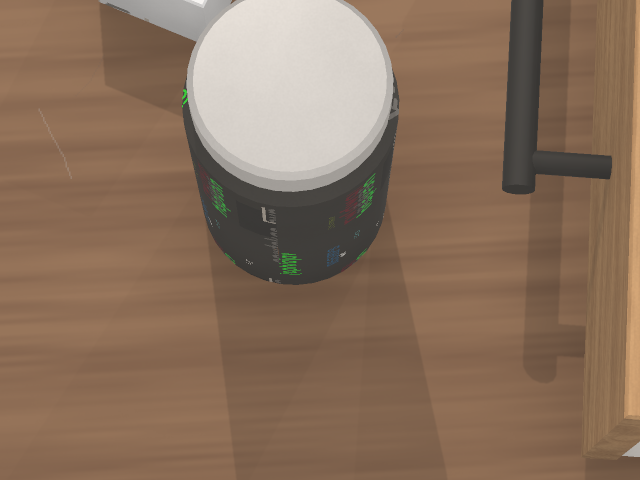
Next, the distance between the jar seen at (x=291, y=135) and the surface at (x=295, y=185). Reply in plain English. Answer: approx 1.5 cm
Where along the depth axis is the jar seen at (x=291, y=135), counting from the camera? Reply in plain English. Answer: Depth: 48.4 cm.
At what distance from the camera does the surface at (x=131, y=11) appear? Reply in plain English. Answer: The camera is 62.1 cm from the surface at (x=131, y=11).
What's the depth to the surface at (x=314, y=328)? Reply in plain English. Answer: Estimated at 59.5 cm.
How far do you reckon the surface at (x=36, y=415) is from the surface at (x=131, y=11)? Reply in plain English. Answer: About 15.3 cm apart.
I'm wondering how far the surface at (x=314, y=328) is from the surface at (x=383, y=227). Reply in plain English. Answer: They're about 4.5 cm apart.
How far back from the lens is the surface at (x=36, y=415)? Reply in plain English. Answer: Approximately 58.6 cm.
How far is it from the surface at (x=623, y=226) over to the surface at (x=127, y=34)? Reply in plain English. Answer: It's about 20.8 cm.
